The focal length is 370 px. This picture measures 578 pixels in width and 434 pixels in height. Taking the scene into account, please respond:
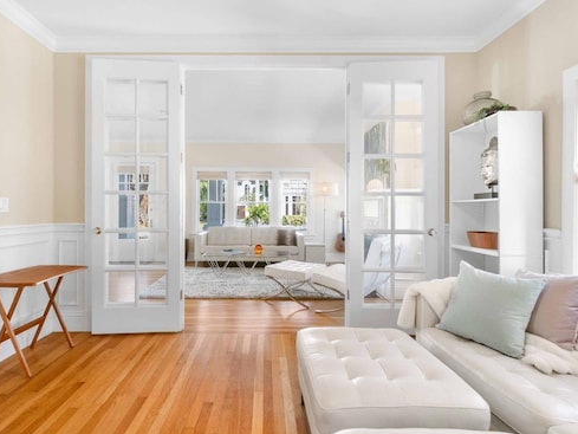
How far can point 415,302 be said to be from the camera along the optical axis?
2.42 meters

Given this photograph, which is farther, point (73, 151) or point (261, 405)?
point (73, 151)

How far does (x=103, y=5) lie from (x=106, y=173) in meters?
1.34

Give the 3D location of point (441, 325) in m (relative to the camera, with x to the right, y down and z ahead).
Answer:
(0.90, 0.64, 2.26)

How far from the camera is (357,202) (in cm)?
326

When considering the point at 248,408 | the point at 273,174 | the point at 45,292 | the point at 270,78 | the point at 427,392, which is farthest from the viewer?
the point at 273,174

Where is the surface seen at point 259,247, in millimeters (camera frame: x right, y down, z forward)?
(-525, 531, 6460)

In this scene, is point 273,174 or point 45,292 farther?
point 273,174

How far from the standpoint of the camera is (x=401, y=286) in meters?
3.28

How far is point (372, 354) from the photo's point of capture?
188cm

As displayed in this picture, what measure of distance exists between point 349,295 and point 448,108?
73.9 inches

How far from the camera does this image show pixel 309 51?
10.7ft

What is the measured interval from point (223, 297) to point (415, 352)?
3.01 meters

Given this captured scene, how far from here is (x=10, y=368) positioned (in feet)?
8.36

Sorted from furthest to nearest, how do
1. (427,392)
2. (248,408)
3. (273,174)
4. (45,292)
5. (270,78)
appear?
(273,174)
(270,78)
(45,292)
(248,408)
(427,392)

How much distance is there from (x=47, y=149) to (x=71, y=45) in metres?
0.95

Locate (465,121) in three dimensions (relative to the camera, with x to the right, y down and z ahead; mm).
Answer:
(1360, -745, 2897)

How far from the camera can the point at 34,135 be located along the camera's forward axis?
9.84ft

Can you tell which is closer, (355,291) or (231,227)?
(355,291)

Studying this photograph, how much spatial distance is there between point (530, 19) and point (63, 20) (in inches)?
141

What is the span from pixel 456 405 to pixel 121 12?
3268mm

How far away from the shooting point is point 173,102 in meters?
3.22

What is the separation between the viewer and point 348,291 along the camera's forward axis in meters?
3.31
